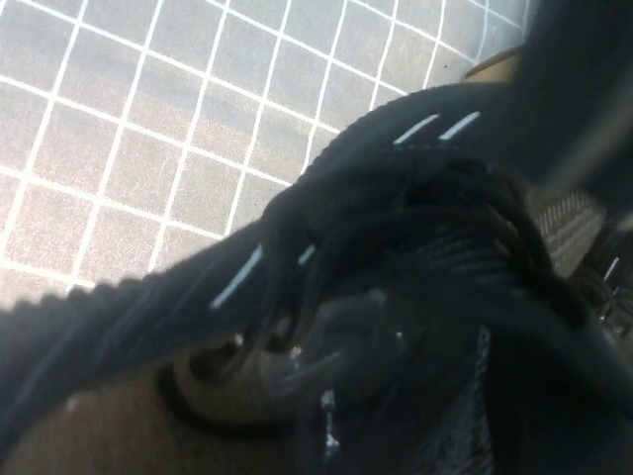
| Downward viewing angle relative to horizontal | 64 degrees |
